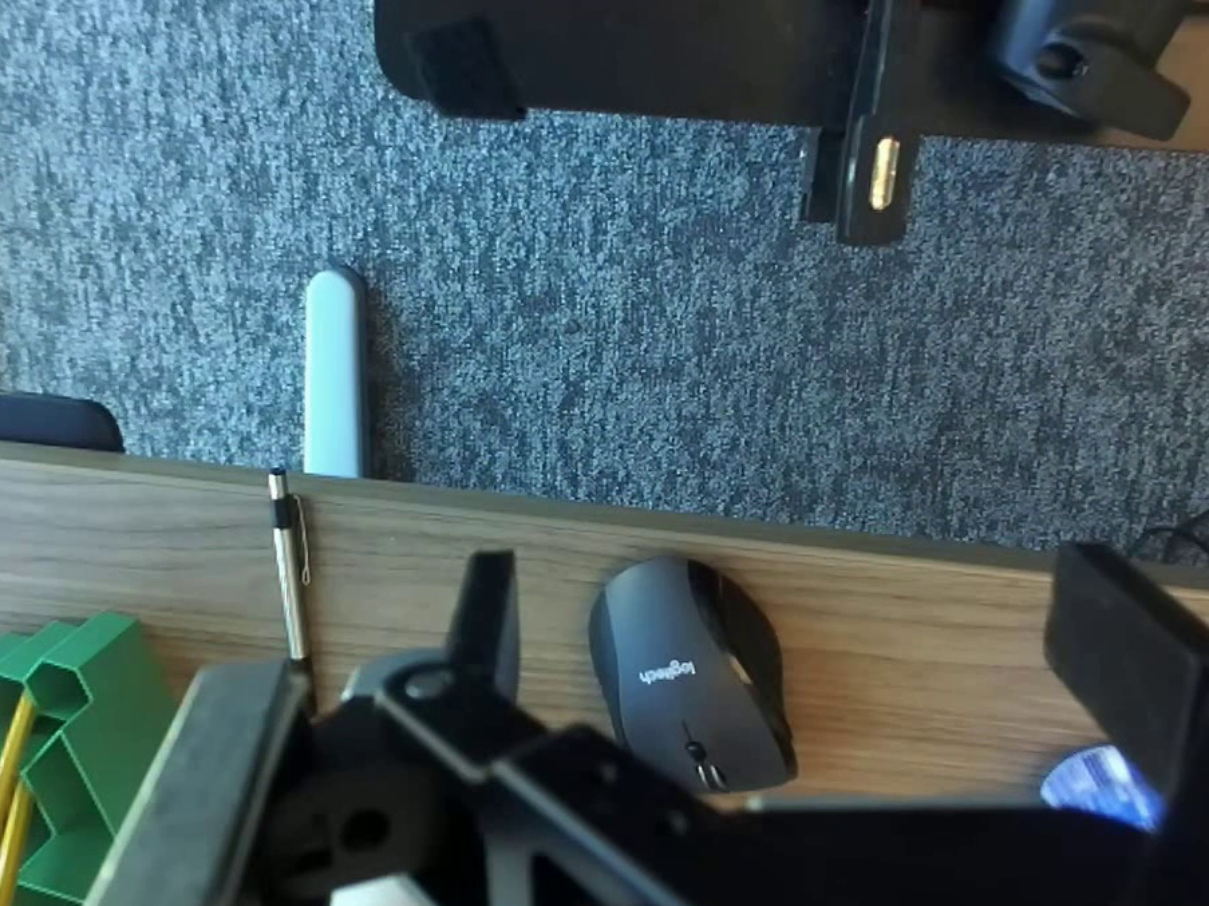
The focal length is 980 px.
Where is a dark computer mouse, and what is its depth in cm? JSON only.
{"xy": [680, 630], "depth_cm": 34.3}
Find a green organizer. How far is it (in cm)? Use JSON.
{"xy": [85, 667], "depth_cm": 38.0}
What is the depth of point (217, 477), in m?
0.389
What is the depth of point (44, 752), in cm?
37.5
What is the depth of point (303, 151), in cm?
105.8
